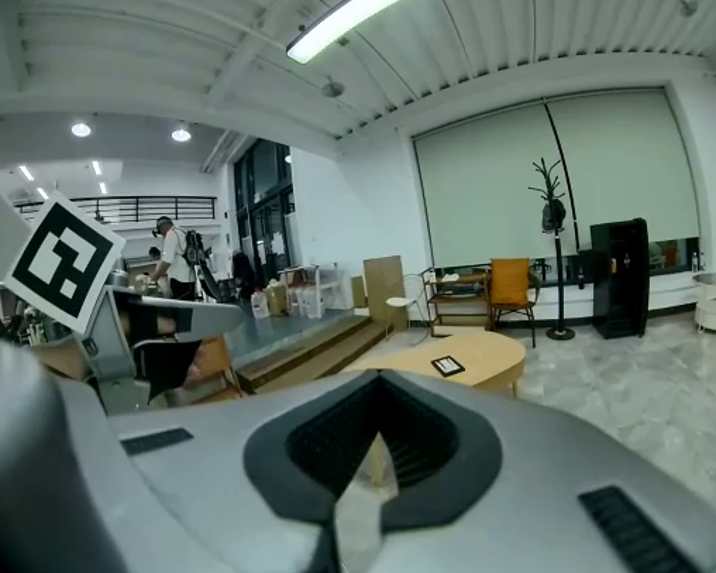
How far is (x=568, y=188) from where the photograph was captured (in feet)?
4.92

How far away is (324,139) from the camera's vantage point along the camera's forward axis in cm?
269.0

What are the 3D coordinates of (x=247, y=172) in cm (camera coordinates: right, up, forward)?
(-335.2, 326.4, 544.3)

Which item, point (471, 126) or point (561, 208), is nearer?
point (561, 208)

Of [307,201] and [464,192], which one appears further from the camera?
[307,201]

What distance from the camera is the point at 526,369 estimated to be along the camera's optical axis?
1370 millimetres

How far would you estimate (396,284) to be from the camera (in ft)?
9.40

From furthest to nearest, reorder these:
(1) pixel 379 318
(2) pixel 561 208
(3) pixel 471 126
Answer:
(1) pixel 379 318, (3) pixel 471 126, (2) pixel 561 208

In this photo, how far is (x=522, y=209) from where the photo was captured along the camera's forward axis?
1.88 metres

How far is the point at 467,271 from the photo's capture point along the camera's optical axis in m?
2.47

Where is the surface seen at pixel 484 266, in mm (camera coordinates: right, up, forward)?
(1536, 228, 2311)

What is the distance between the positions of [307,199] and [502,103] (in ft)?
11.07

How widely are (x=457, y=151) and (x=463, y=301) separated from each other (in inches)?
73.17

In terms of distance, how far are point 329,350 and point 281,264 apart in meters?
3.34

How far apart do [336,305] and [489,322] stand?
2.27 m

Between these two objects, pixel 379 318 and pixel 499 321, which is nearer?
pixel 499 321

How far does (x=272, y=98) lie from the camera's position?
172.3cm

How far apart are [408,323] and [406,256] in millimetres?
932

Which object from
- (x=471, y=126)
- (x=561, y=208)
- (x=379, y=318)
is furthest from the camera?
(x=379, y=318)

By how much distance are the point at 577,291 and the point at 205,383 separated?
380.1cm

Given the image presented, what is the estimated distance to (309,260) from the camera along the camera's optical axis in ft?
12.83

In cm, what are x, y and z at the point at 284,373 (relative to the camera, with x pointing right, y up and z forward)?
(-70.6, -82.6, 193.9)

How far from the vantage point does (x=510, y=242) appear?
6.674 ft
